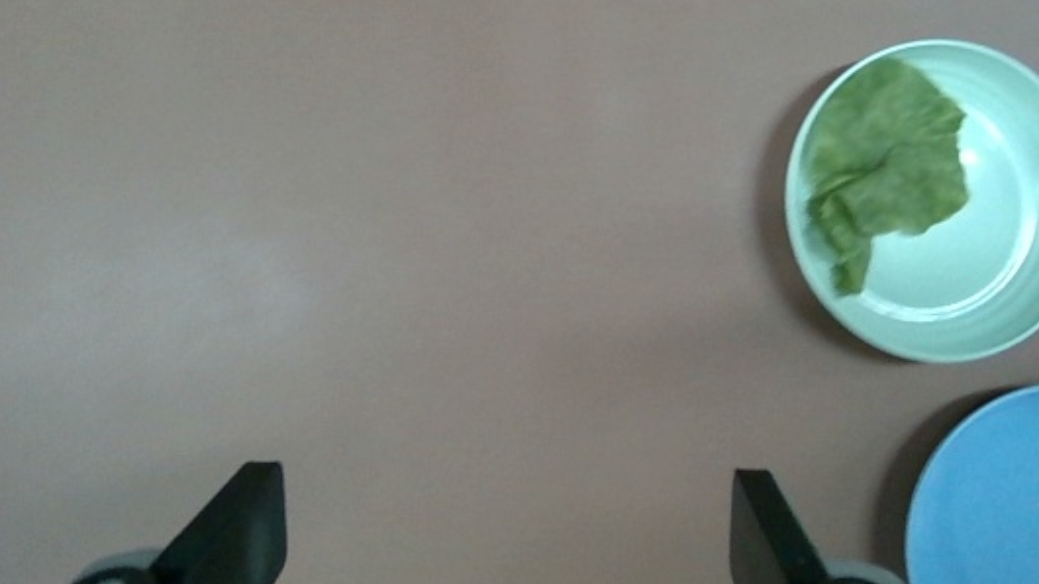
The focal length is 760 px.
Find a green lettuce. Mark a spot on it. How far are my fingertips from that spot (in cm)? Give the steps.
Where the fingertips would meet: pixel (509, 505), depth: about 16.4 cm
Green lettuce: pixel (885, 151), depth: about 47.8 cm
Forward = object depth - fingertip depth = 47.8 - 16.4 = 31.4 cm
Right of the fingertips: about 21.7 cm
Down from the fingertips: about -10.4 cm
Total distance = sqrt(forward^2 + right^2 + down^2) = sqrt(31.4^2 + 21.7^2 + (-10.4)^2) = 39.6 cm
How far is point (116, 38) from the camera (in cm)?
46.5
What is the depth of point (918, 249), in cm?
48.4
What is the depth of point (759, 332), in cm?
48.0
